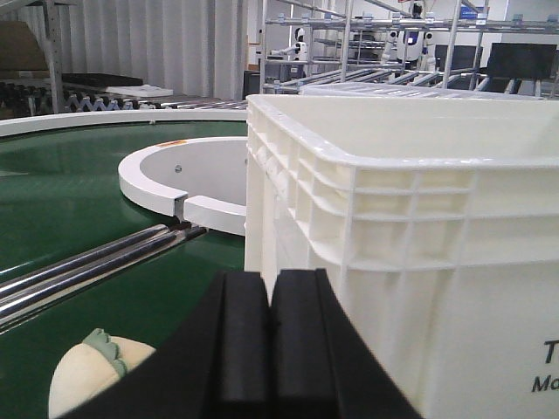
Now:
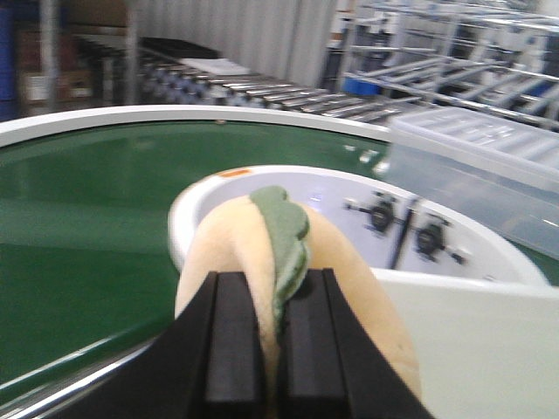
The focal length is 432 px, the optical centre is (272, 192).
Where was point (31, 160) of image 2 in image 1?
out of view
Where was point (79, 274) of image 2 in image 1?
[39, 213]
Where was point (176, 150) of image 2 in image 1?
[113, 141]
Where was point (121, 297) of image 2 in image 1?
[82, 221]
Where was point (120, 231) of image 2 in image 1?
[71, 188]
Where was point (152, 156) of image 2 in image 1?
[90, 146]
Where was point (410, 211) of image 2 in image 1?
hidden
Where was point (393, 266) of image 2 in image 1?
hidden
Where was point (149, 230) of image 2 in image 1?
[99, 185]
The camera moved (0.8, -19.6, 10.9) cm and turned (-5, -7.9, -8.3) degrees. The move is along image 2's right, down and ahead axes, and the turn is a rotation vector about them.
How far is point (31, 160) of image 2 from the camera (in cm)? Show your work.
Same point in image 1: out of view, so can't triangulate
Depth ~ 97.5 cm
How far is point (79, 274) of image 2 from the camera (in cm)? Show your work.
Same point in image 1: (39, 213)
Lens distortion: small
Without the rotation = (39, 213) rotated by (5, 7.9, 8.3) degrees = (112, 147)
Shift in y = 147 - 274 = -127 px
Pixels from centre = 147 - 192 = -45 px
Depth = (focal length * move down - pixels from centre * move ahead) / shift = (432 * (-19.6) - (-45) * 10.9) / (-127) = (-8467.2 - (-490.5)) / (-127) = -7976.7 / (-127) = 62.8 cm
